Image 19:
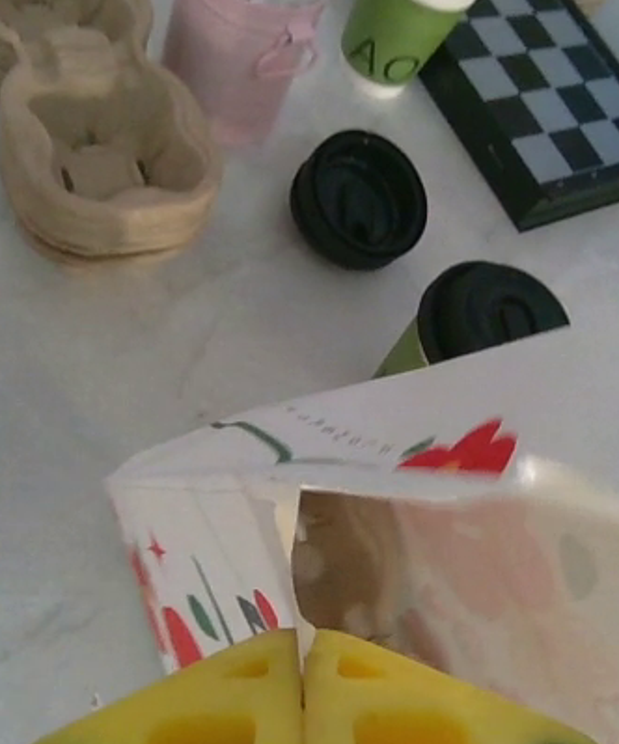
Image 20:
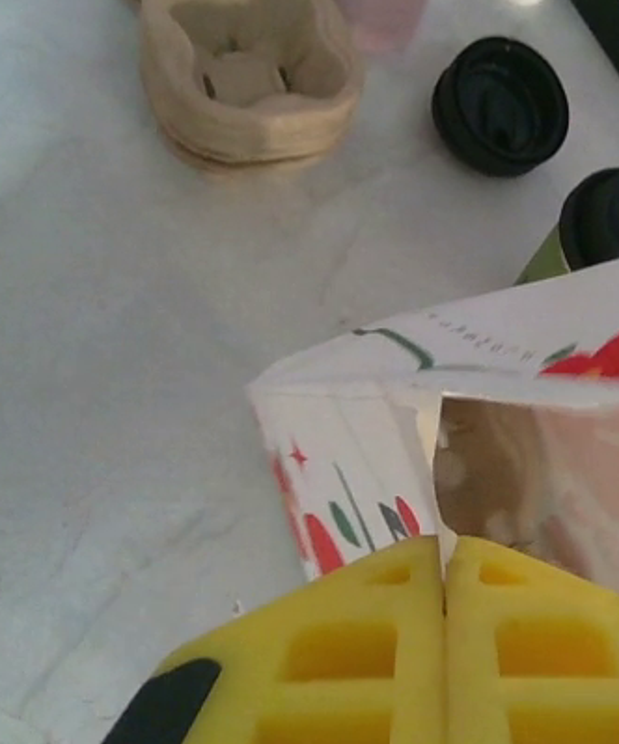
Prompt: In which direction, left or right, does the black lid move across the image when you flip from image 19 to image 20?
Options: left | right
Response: right

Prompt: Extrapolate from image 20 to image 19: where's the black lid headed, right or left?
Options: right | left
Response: left

